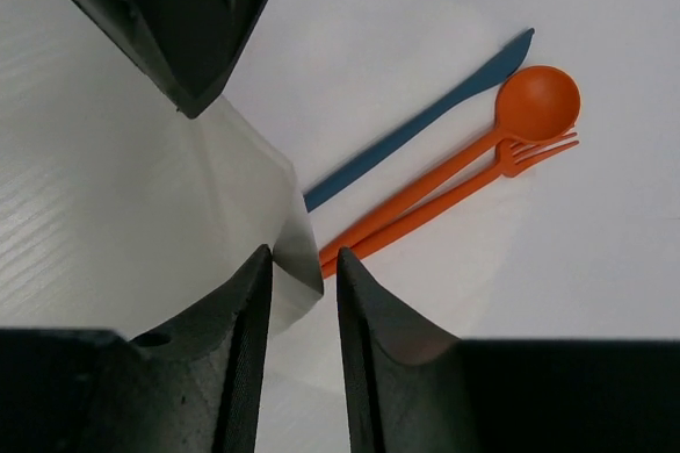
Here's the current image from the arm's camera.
Operator: Would the fork at (x=514, y=156) survive a crop that discards the right half of the image?
Robot: no
Operator: If this photo were printed and then turned round through a full circle, which side would the spoon at (x=537, y=101) be on, right or left?
Robot: right
Operator: If y coordinates were measured upward from the bottom edge of the photo, which of the fork at (x=514, y=156) or the slim blue plastic stick at (x=491, y=74) would have the larger y?
Robot: the slim blue plastic stick
Operator: Quick one, camera's view: which side of the slim blue plastic stick at (x=491, y=74) is farther from the gripper, left or right?
Robot: right
Operator: Does moving the spoon at (x=537, y=101) to the image centre require increasing its x-coordinate?
Robot: no
